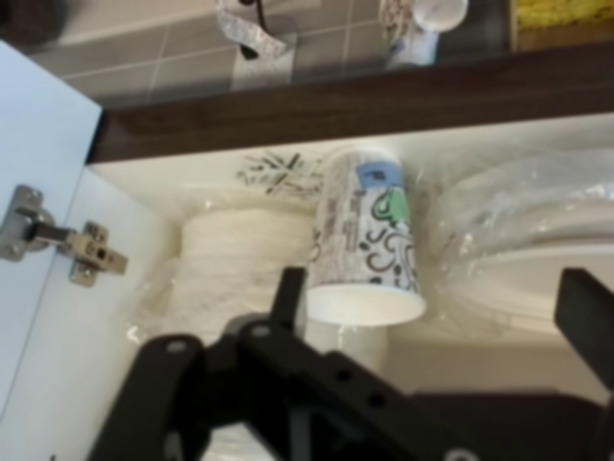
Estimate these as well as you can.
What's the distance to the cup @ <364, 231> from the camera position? 11.9 in.
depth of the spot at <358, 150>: 13.3 in.
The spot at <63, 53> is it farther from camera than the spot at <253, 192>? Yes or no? Yes.
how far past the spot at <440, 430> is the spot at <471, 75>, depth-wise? 9.7 in.
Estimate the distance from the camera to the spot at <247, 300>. 15.8 in.
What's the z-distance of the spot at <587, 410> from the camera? 3.4 in.
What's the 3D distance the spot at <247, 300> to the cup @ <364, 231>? 5.7 in.
